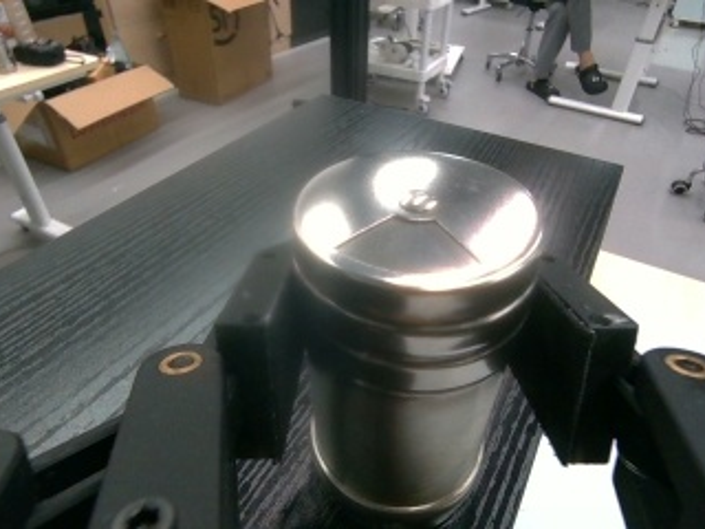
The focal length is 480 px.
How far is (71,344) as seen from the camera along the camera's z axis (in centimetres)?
15.4

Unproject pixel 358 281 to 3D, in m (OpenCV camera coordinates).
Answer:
(0.001, 0.002, 0.062)

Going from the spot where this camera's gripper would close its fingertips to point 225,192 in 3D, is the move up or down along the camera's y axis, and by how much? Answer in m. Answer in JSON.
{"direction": "up", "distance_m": 0.042}

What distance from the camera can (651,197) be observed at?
6.350 feet

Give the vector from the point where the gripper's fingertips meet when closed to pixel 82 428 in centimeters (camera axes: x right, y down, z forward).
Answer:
(-8.5, 3.8, 1.8)

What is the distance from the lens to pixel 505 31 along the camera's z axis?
12.629 ft

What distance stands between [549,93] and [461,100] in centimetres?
49.4

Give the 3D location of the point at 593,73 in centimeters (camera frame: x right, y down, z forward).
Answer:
(132.5, -104.8, 260.6)

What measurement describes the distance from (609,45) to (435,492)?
163.09 inches

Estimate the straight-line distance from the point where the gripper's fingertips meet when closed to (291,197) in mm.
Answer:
127

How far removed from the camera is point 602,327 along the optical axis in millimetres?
69

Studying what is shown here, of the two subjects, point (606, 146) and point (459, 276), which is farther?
point (606, 146)

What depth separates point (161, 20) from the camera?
2.47 metres

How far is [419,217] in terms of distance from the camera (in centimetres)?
7.1

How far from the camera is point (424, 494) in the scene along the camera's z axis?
0.09 m

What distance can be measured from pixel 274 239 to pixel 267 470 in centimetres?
10.8

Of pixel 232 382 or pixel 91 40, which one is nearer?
pixel 232 382

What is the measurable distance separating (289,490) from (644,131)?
2862 mm

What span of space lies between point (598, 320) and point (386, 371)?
3.3 cm

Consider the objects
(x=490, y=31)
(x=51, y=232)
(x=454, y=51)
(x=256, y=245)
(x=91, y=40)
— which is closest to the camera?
(x=256, y=245)

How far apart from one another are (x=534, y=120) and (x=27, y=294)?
2676mm

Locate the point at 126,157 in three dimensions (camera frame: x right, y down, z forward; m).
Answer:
(-0.994, -0.470, 2.105)

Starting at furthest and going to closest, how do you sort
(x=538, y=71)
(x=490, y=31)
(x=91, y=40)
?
(x=490, y=31)
(x=538, y=71)
(x=91, y=40)

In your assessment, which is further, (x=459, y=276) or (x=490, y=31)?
(x=490, y=31)

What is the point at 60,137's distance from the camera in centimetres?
190.0

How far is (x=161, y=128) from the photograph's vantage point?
2.33 metres

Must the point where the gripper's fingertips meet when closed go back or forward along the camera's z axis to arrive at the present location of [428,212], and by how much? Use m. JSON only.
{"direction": "back", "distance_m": 0.041}
